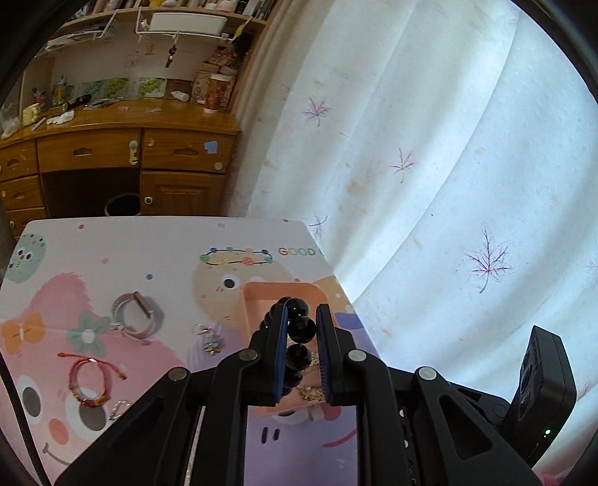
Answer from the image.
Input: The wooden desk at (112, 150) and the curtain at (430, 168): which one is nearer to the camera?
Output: The curtain
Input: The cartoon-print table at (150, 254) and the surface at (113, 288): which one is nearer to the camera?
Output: The surface at (113, 288)
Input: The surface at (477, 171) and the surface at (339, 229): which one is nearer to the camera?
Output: The surface at (477, 171)
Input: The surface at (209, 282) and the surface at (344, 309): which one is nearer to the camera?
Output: The surface at (209, 282)
